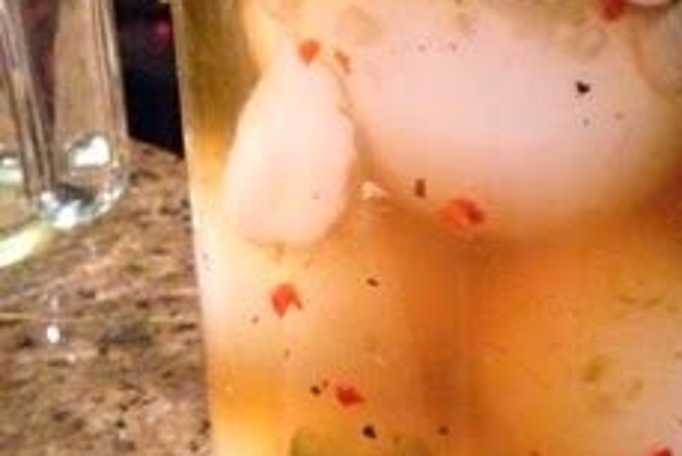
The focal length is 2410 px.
* **the pickled egg at (483, 87) z distance from camera:** 32.9 cm
* **distance the white onion piece at (290, 156) to the pickled egg at (483, 87):** 3.3 cm
* **Euclidean distance pixel (674, 341) to pixel (314, 317):** 5.2 cm
* **distance camera to the white onion piece at (290, 156):** 34.4 cm
* **camera depth of pixel (314, 317):** 34.9 cm
* **range pixel (665, 391) to pixel (501, 168):** 4.2 cm
